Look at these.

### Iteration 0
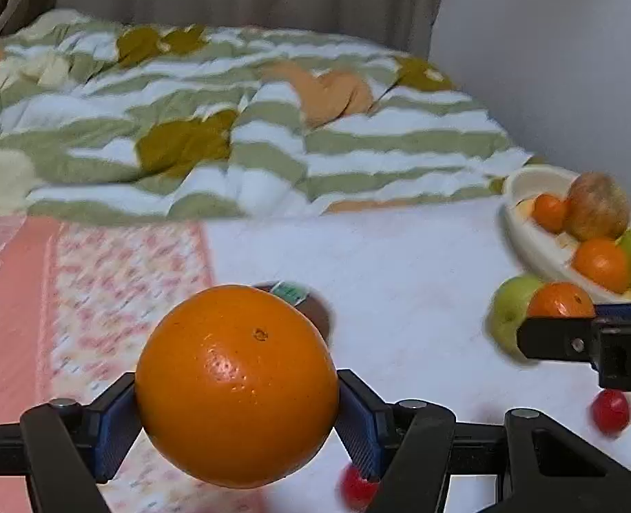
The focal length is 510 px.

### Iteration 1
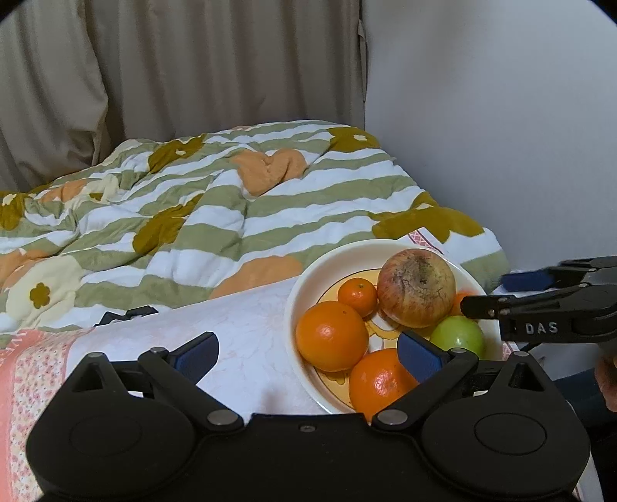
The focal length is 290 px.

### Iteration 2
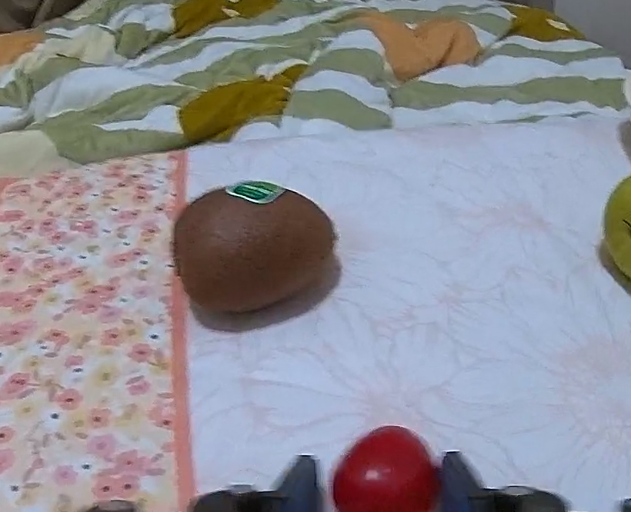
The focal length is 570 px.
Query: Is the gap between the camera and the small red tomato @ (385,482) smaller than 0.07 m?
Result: no
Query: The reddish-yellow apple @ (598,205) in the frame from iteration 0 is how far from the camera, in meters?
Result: 0.432
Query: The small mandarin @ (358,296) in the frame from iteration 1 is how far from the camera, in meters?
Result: 0.253
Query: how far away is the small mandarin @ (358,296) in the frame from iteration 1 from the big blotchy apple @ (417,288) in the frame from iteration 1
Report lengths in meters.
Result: 0.054
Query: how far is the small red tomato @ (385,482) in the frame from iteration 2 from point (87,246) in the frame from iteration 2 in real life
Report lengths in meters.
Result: 0.184
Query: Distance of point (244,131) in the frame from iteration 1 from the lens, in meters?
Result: 1.026
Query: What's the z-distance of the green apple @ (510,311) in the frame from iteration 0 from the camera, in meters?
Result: 0.332
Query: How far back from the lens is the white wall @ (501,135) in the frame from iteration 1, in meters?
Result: 0.557
